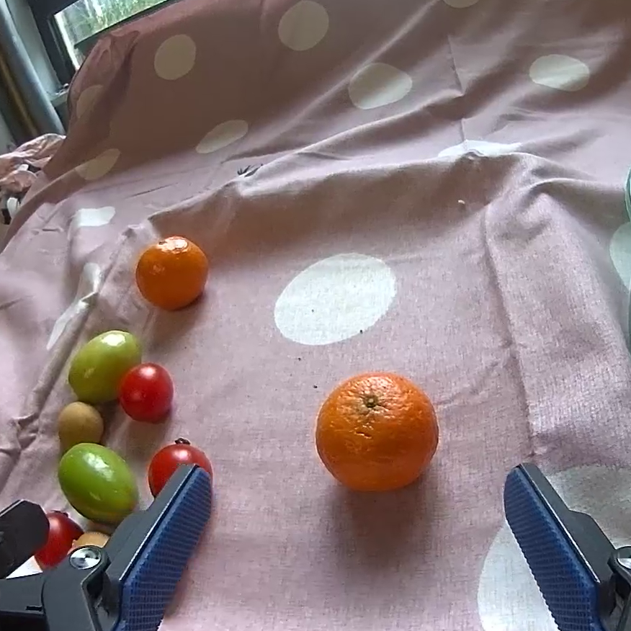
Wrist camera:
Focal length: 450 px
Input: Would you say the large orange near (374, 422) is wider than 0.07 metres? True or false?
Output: False.
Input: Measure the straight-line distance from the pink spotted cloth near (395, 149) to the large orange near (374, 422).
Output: Around 28.2 centimetres, point to point.
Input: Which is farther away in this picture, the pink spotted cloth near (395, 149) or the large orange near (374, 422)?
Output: The pink spotted cloth, it's more distant.
